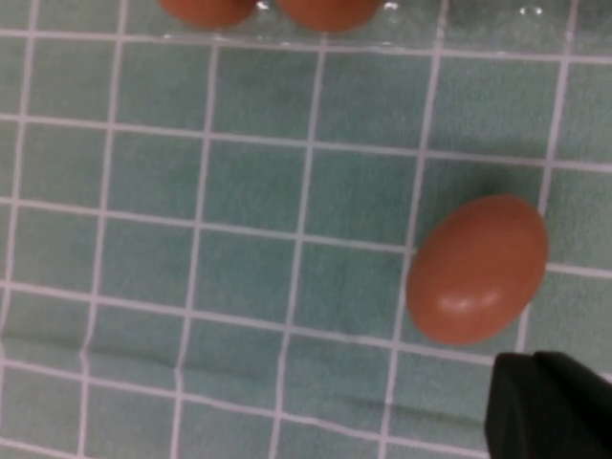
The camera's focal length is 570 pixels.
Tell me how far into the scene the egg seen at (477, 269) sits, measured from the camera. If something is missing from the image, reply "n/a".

216 millimeters.

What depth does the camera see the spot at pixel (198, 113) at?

275 millimeters.

